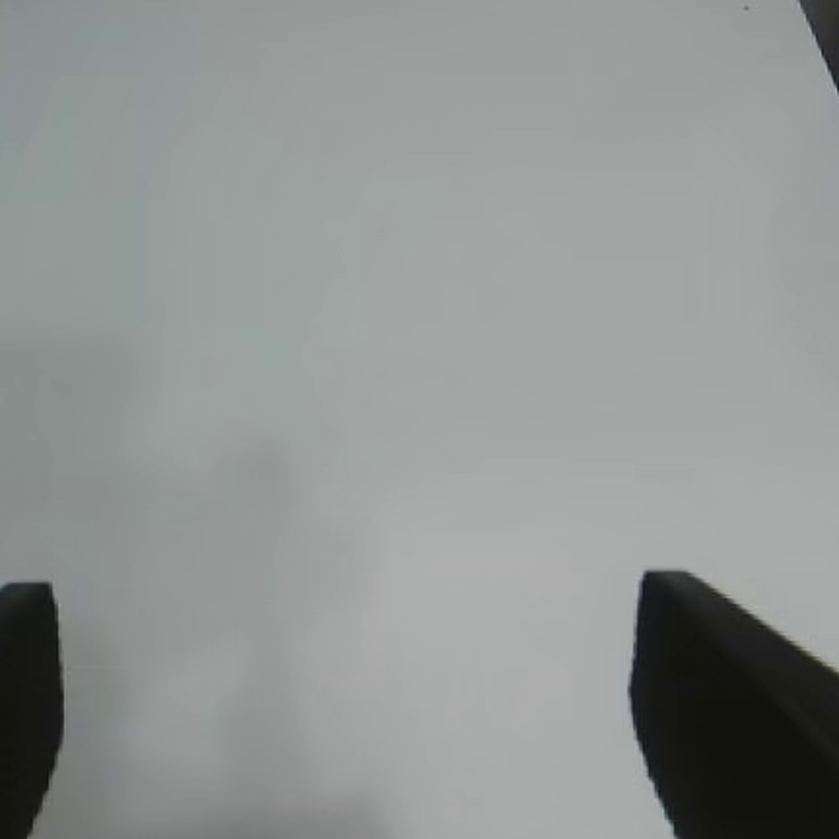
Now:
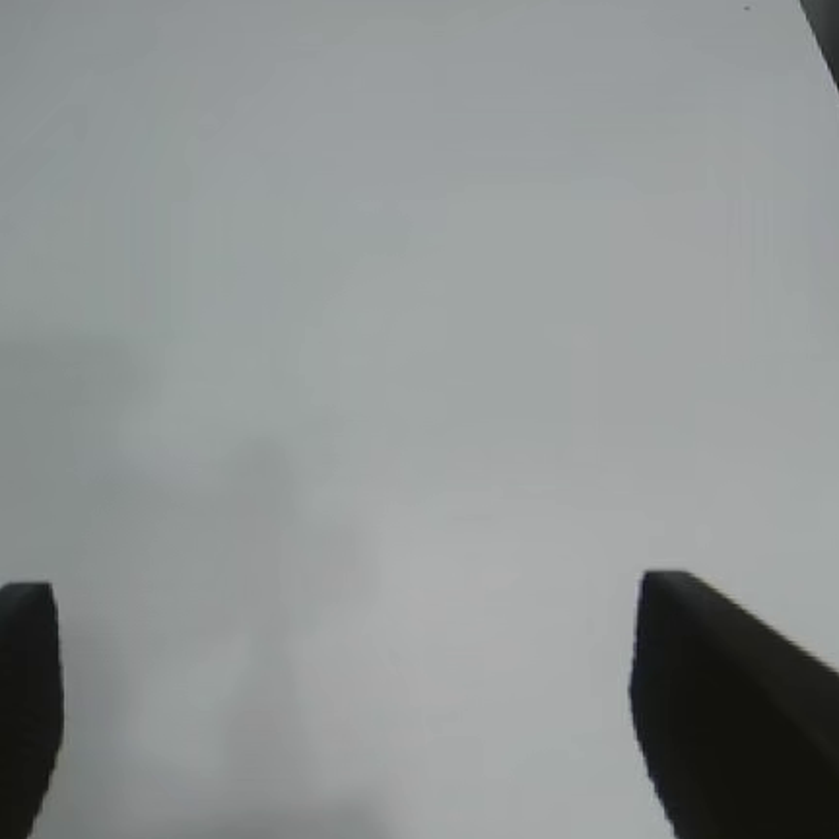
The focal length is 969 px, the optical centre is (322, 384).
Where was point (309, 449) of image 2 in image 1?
[308, 450]
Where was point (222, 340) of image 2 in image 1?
[221, 341]
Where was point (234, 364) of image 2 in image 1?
[233, 364]
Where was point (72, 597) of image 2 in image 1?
[71, 597]
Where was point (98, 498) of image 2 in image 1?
[97, 498]
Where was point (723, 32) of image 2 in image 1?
[723, 32]
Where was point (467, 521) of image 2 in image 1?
[465, 522]
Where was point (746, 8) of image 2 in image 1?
[746, 9]
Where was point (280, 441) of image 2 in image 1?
[279, 442]
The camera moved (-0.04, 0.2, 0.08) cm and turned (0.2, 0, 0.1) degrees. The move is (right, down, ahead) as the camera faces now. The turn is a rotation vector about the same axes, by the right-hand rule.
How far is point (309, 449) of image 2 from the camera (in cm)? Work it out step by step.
In image 1: (308, 450)
Lens distortion: small
Without the rotation = (308, 450) rotated by (-0.2, 0, -0.1) degrees = (308, 453)
Disparity in y = 453 - 449 = 4 px, too small to triangulate
Depth: about 41.5 cm
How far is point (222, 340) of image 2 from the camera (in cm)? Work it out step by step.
In image 1: (221, 341)
Lens distortion: small
Without the rotation = (221, 341) rotated by (-0.2, 0, -0.1) degrees = (221, 345)
Disparity in y = 345 - 340 = 5 px, too small to triangulate
Depth: about 44.9 cm
